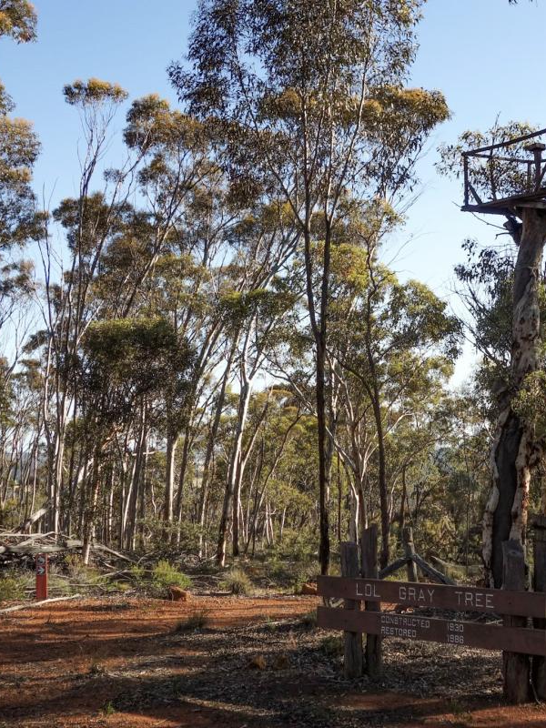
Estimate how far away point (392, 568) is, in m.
8.902
